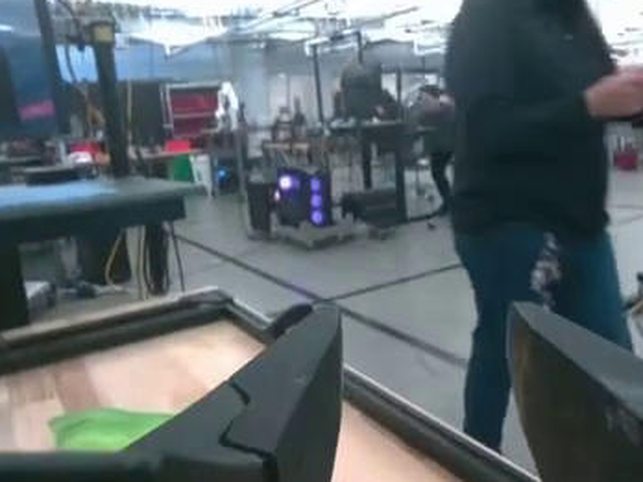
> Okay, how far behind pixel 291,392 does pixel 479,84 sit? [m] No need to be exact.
1.1
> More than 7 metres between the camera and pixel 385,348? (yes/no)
no
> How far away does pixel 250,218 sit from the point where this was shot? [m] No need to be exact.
5.2
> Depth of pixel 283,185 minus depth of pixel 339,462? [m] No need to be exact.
4.3
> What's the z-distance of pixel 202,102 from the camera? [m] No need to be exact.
5.5
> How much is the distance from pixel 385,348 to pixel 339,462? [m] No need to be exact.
2.3
